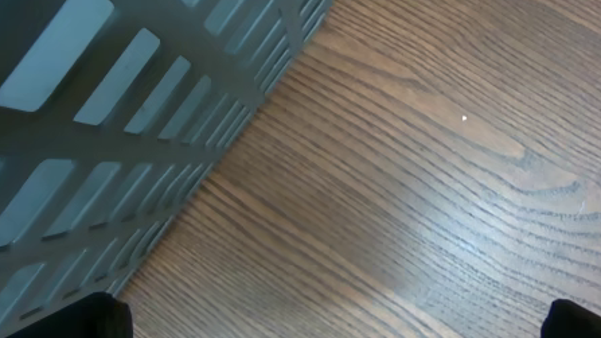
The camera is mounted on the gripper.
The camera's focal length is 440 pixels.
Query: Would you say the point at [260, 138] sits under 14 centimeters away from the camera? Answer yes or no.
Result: No
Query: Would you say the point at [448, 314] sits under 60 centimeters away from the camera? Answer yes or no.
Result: Yes
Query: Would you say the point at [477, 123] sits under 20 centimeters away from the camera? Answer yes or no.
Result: No
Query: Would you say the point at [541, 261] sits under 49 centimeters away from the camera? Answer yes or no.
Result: Yes
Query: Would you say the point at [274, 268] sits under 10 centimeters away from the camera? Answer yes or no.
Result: No
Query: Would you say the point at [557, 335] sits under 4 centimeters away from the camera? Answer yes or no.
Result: No
